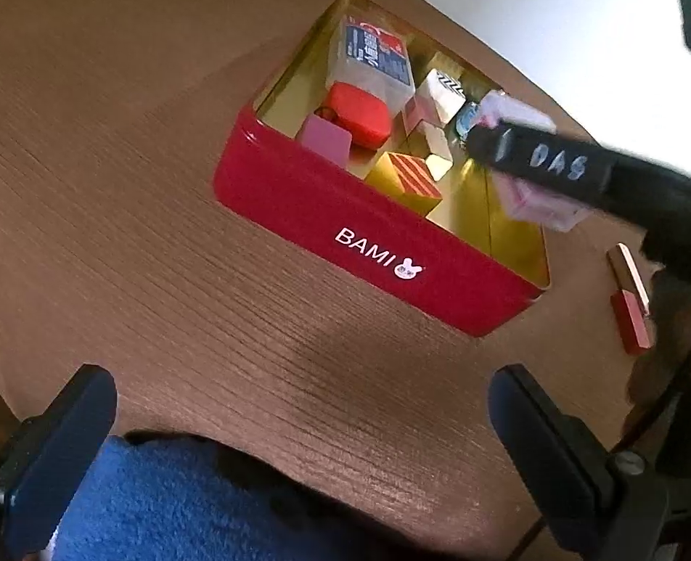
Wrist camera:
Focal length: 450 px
Please compare the red tin at (379, 248) and the spot at (63, 280) and say which is nearer to the camera.
(1) the red tin at (379, 248)
(2) the spot at (63, 280)
Answer: 2
depth check: the spot at (146, 64) vs the brown worktop at (53, 152), which is farther
(1) the spot at (146, 64)
(2) the brown worktop at (53, 152)
Answer: 1
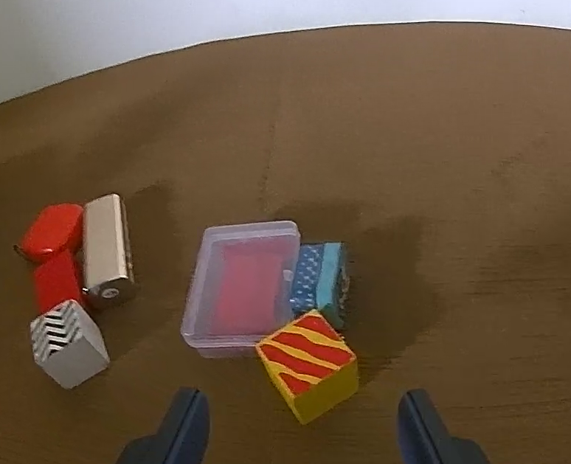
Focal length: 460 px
Please compare the red insert at (243, 290) and the silver rounded bar at (107, 252) and say which is nearer to the camera.
(1) the red insert
(2) the silver rounded bar
Answer: 1
depth check: the white zigzag-patterned block at (65, 348) vs the spot at (451, 23), which is farther
(1) the spot at (451, 23)
(2) the white zigzag-patterned block at (65, 348)
Answer: 1
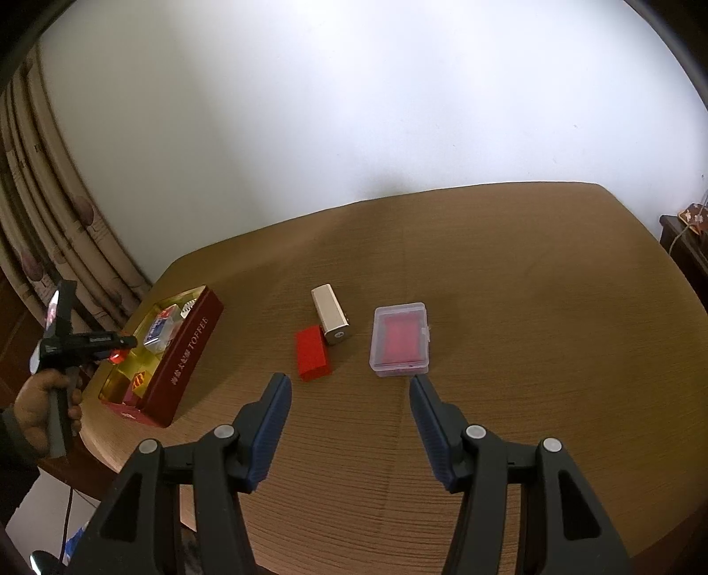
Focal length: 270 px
Please compare the spot at (363, 525) and the spot at (225, 472) and say which is nearer to the camera.
(1) the spot at (225, 472)
(2) the spot at (363, 525)
Answer: 1
depth check: the beige bar at (332, 315) vs the spot at (457, 182), which is farther
(1) the spot at (457, 182)
(2) the beige bar at (332, 315)
Answer: 1
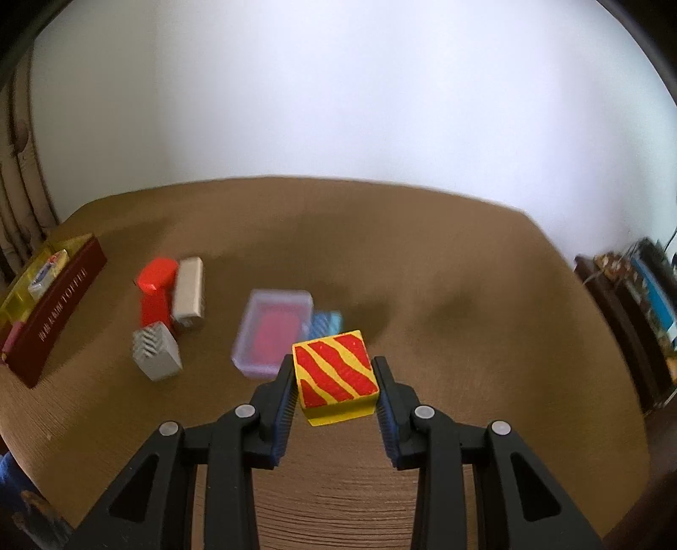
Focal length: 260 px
depth check: the beige bar at (189, 292) vs the yellow cube at (334, 376), which is farther
(1) the beige bar
(2) the yellow cube
Answer: 1
